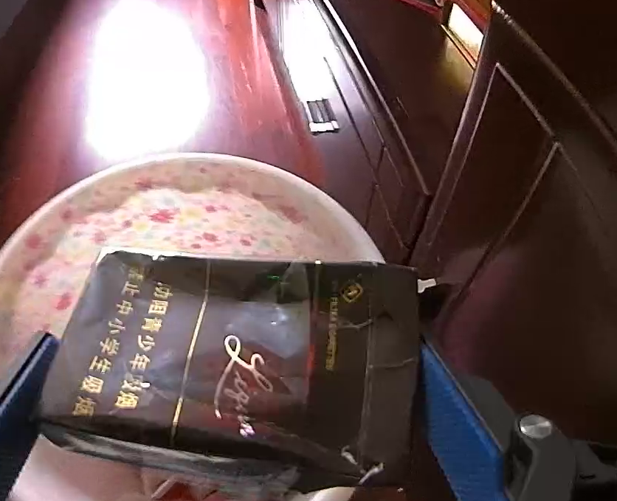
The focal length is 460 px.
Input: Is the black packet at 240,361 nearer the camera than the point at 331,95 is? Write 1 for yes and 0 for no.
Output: 1
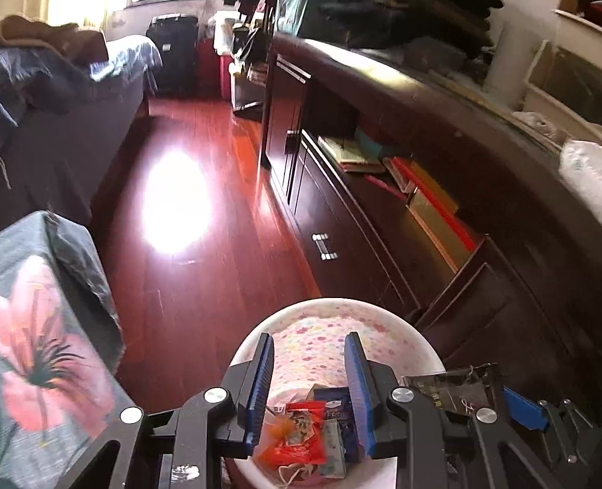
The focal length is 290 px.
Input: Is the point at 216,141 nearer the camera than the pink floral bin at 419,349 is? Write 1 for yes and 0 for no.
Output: 0
